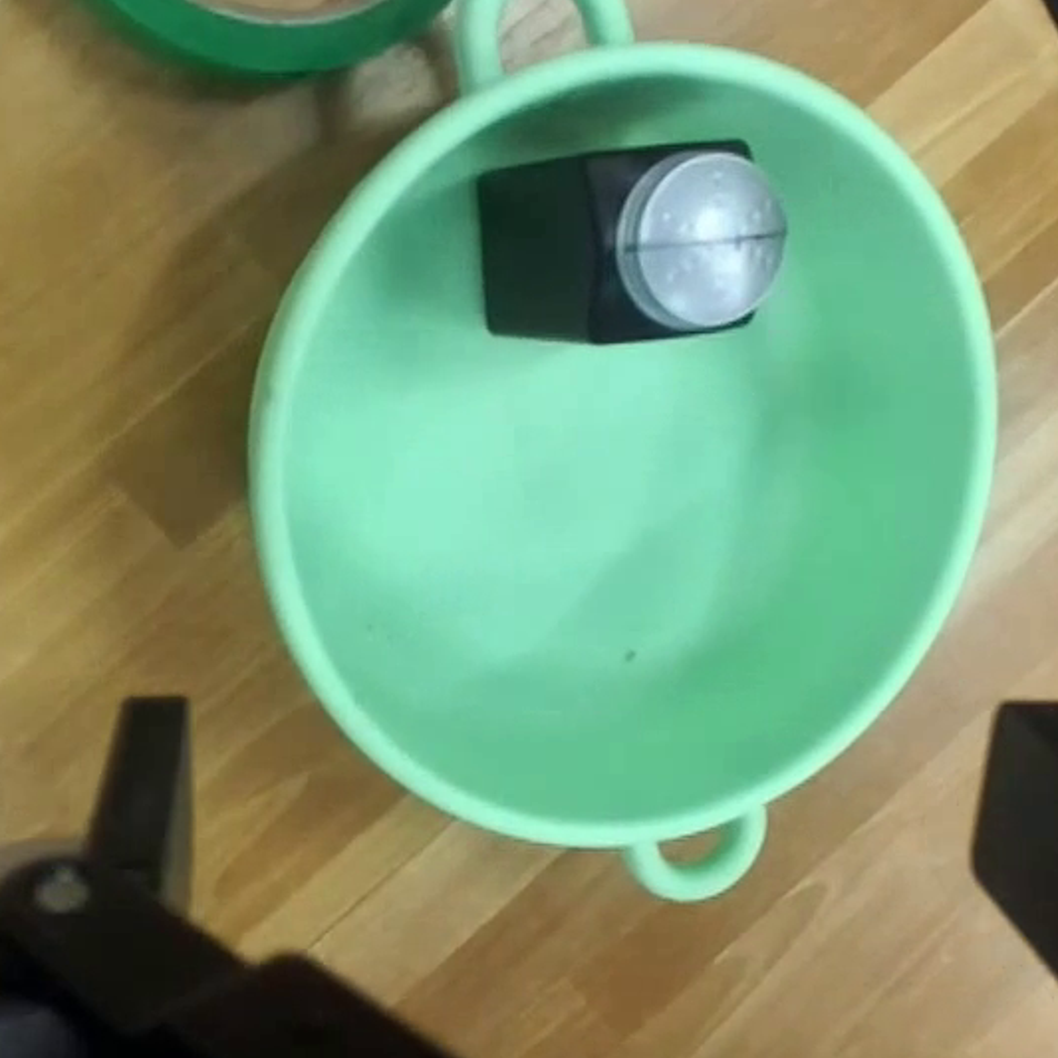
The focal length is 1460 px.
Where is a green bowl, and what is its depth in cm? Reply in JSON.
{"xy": [618, 544], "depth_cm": 33.9}
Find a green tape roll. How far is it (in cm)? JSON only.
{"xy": [221, 38], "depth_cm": 26.8}
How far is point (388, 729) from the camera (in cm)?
27.8
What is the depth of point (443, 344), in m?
0.317
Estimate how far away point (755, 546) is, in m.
0.345
